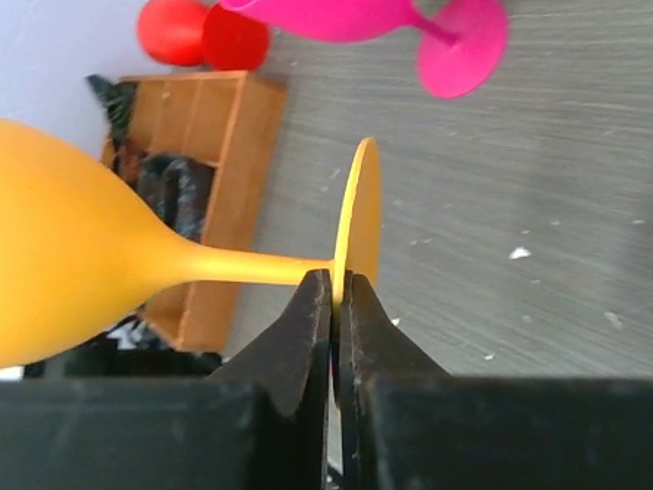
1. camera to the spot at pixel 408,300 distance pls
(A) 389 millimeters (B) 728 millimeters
(A)
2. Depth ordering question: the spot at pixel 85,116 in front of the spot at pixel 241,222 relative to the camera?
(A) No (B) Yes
(A)
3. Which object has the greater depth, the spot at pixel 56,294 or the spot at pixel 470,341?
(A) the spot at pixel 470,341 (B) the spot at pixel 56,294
(A)
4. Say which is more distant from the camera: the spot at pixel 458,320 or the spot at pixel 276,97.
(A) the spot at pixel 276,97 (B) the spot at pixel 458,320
(A)
